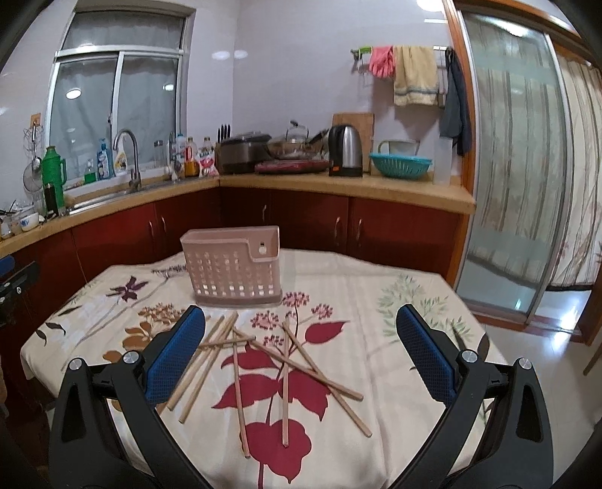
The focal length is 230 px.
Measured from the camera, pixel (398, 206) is 67.8 centimetres away.
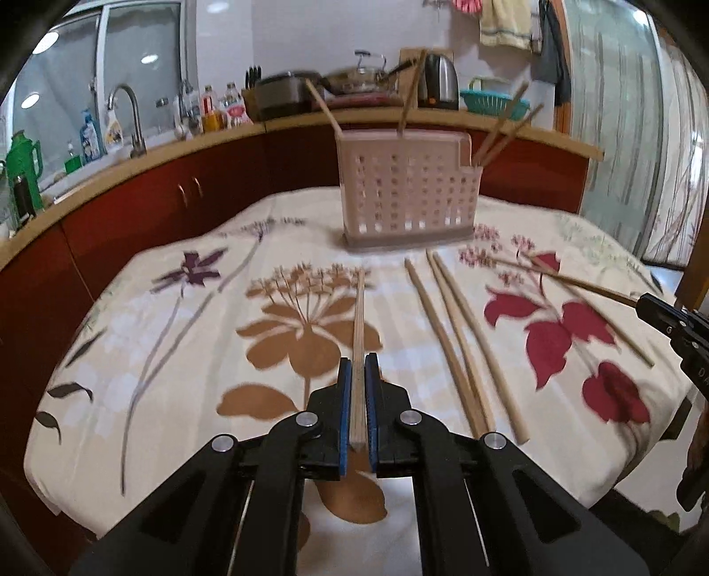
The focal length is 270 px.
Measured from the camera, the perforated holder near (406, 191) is 29.5 centimetres away.
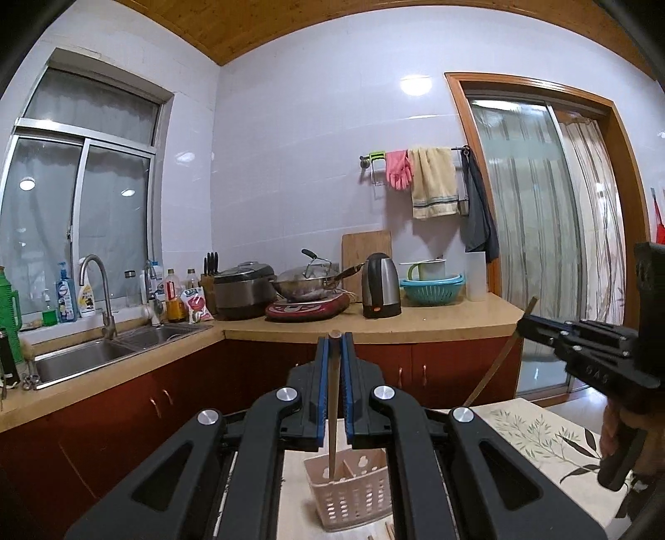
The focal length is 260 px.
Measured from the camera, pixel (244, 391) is 96.7 centimetres away.
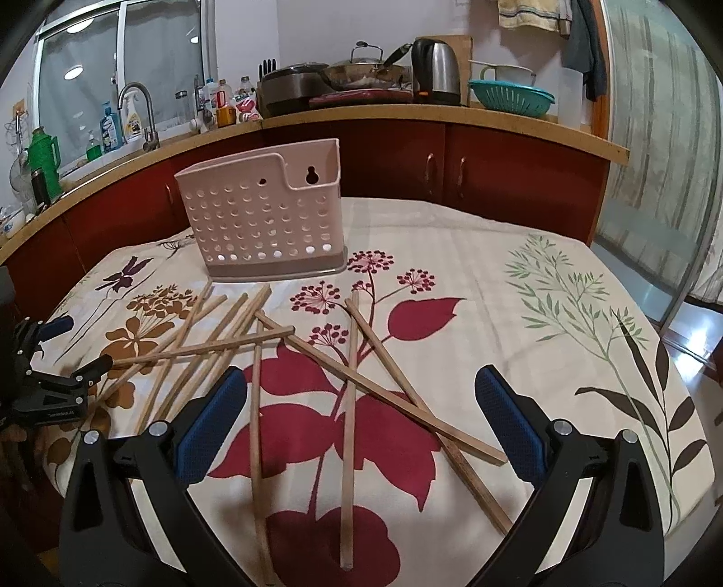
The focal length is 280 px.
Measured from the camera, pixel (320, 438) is 16.8 centimetres away.
